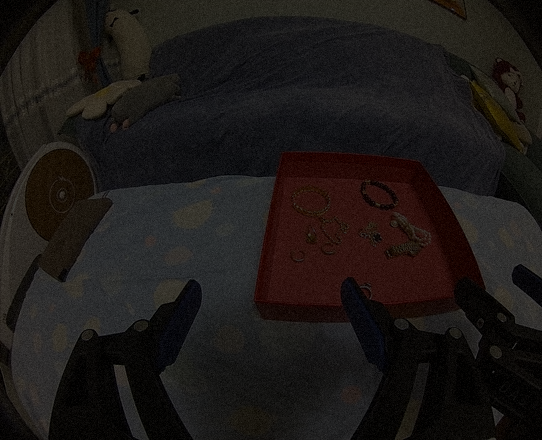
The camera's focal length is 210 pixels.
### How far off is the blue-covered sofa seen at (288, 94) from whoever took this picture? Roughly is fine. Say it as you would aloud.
Seventy-three centimetres

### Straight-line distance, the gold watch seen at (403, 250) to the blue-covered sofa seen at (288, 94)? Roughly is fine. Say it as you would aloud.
Seventy-seven centimetres

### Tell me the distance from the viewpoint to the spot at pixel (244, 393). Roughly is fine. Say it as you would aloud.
Fourteen centimetres

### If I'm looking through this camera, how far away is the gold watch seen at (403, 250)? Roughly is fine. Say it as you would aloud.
Twenty-two centimetres

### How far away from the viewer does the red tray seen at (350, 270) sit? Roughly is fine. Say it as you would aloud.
Twenty-two centimetres

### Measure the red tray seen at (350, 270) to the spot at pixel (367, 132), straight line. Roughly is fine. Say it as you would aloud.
Sixty-one centimetres

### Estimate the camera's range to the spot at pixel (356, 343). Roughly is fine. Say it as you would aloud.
Seventeen centimetres

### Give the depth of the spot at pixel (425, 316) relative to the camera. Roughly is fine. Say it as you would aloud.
Seventeen centimetres

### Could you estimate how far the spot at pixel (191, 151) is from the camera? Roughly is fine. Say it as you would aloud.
Seventy-five centimetres

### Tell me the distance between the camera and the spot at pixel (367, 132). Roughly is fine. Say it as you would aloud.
Sixty-three centimetres

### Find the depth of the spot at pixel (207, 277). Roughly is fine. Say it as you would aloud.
Twenty-three centimetres

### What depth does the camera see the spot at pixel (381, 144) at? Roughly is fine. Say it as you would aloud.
Sixty-four centimetres

